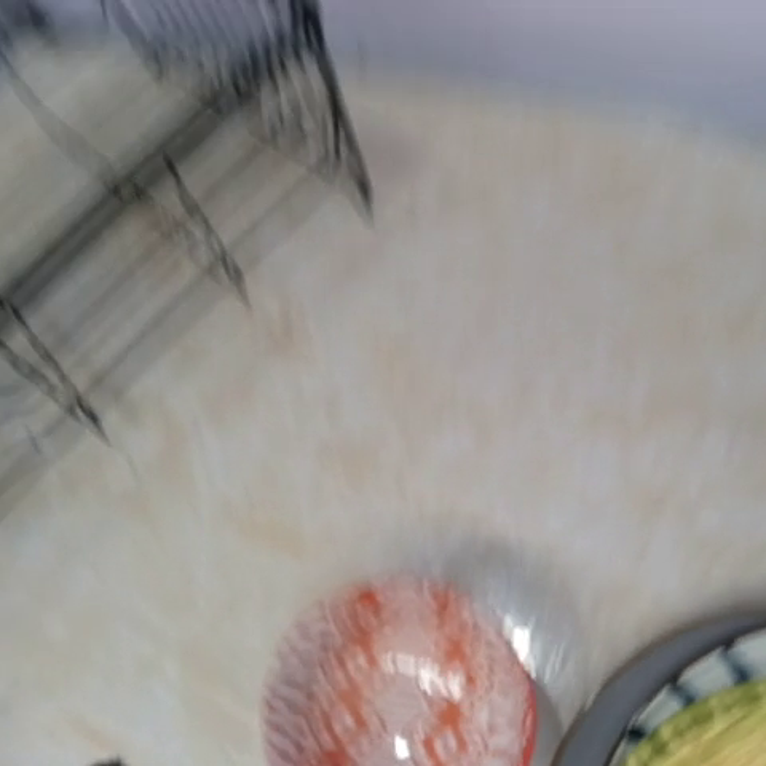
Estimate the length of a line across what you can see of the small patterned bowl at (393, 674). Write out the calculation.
Physical span ≈ 11.9 cm
Opposite edges: (272, 671), (524, 671)
Apparent span = 524 - 272 = 252 px
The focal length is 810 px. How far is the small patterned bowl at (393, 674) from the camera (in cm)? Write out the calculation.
Depth = focal length · physical span / apparent span = 810 · 11.9 / 252 = 38.2 cm
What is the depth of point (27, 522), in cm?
45.1
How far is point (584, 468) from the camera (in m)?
0.41
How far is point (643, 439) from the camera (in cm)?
41.5
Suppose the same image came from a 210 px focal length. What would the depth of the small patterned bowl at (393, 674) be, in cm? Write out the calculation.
Depth = focal length · physical span / apparent span = 210 · 11.9 / 252 = 9.9 cm
